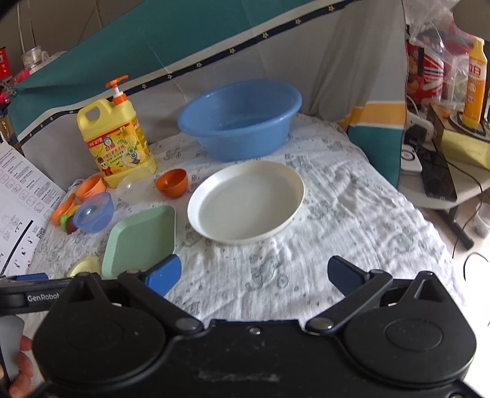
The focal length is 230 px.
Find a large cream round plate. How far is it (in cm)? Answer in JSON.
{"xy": [245, 202], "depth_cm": 37.4}
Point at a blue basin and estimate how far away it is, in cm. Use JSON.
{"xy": [238, 119], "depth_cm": 59.2}
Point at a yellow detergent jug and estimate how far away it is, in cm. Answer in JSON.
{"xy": [118, 137], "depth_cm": 43.6}
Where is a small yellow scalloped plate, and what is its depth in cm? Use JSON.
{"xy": [84, 265], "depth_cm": 32.7}
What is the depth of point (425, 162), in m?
0.409
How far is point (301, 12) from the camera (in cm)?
40.0
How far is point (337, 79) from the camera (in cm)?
50.8
